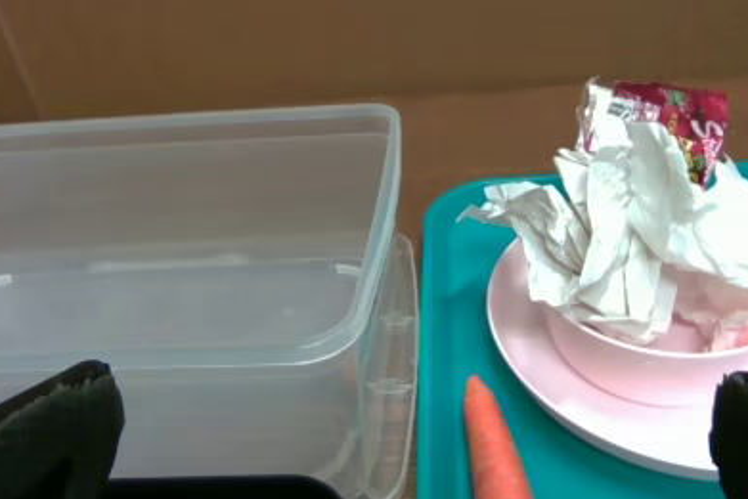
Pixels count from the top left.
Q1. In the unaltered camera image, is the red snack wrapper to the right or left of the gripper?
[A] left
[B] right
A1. B

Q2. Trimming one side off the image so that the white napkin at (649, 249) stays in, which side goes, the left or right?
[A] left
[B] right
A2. A

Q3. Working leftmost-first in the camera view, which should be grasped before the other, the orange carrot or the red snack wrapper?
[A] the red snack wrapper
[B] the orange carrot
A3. B

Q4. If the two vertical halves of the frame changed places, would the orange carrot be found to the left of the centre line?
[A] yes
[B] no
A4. A

